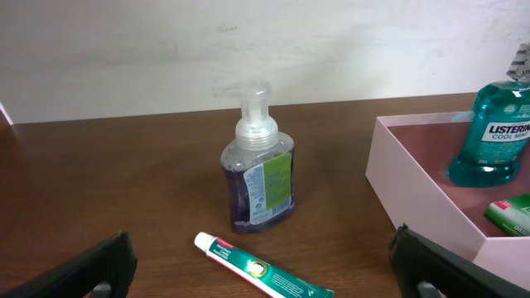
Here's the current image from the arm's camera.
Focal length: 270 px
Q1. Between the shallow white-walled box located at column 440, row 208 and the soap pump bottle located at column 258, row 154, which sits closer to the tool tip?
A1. The soap pump bottle

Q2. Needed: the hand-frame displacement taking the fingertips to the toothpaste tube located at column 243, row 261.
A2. 21 millimetres left; 138 millimetres down; 112 millimetres forward

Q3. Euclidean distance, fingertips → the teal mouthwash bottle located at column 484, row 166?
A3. 358 millimetres

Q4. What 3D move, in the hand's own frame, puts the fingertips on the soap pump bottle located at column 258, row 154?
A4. 6 millimetres left; 44 millimetres down; 156 millimetres forward

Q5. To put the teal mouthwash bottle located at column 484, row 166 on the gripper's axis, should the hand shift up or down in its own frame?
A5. Down

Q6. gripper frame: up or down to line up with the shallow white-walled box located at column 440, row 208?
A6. Down

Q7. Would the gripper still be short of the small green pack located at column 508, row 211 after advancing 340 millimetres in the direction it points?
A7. No

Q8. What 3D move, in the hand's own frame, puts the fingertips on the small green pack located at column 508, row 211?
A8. 255 millimetres right; 109 millimetres down; 152 millimetres forward

